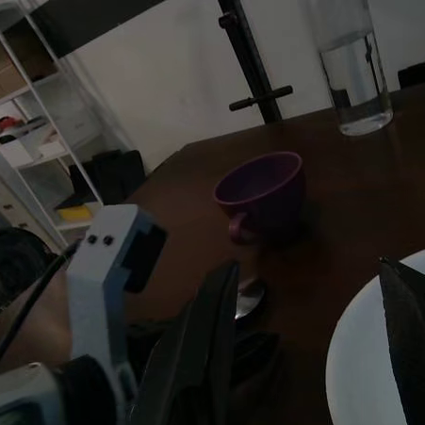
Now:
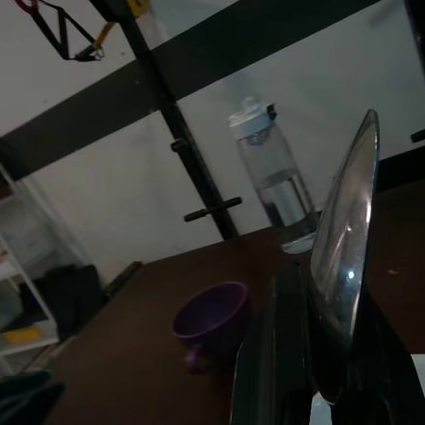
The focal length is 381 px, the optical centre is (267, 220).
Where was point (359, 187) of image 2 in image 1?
moved
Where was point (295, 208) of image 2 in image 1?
[364, 78]
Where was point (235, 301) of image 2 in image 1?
[286, 173]
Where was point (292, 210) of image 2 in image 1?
[360, 80]
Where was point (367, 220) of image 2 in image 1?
moved
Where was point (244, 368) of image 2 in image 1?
on the gripper
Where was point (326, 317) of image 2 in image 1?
on the gripper
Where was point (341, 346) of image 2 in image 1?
on the gripper
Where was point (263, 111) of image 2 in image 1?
out of view
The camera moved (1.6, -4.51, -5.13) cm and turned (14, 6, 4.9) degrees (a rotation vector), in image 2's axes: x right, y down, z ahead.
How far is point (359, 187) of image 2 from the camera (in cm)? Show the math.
Match in image 1: it moved, so can't triangulate
Depth ≈ 7.5 cm
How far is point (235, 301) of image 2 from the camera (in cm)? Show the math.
Match in image 1: (286, 173)
Lens distortion: small
With the camera's turn undone = (286, 173) rotated by (-14, -6, -4.9) degrees = (246, 267)
Shift in y = 267 − 301 = -34 px
Pixels from centre = 267 − 220 = 47 px
Depth = (focal length × move down − pixels from centre × move ahead) / shift = (381 × (-4.51) − 47 × (-5.13)) / (-34) = (-1718.31 − (-241.11)) / (-34) = -1477.2 / (-34) = 43.4 cm
